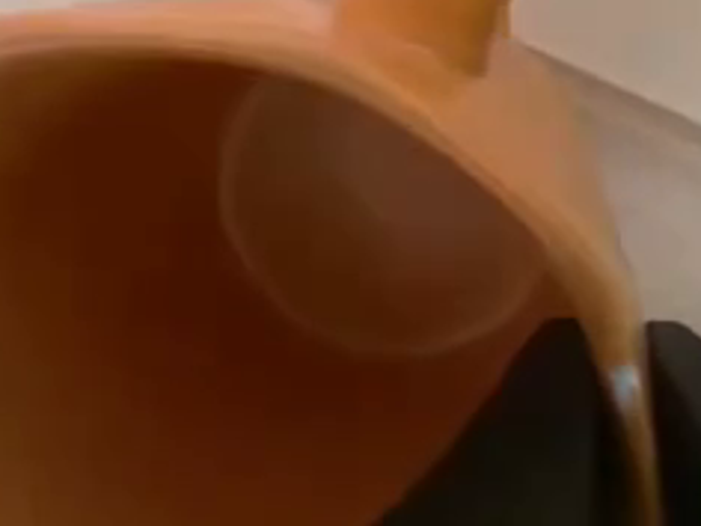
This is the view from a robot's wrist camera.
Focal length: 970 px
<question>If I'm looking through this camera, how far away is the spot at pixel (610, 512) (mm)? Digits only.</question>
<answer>84</answer>
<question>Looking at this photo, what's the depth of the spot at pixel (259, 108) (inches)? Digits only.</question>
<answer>5.9</answer>
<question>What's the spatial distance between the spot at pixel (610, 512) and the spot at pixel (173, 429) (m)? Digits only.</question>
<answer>0.074</answer>
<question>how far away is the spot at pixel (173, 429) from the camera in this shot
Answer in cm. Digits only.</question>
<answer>14.3</answer>
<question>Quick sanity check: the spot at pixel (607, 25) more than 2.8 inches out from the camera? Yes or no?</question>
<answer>Yes.</answer>
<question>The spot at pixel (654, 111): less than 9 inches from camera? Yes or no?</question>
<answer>Yes.</answer>
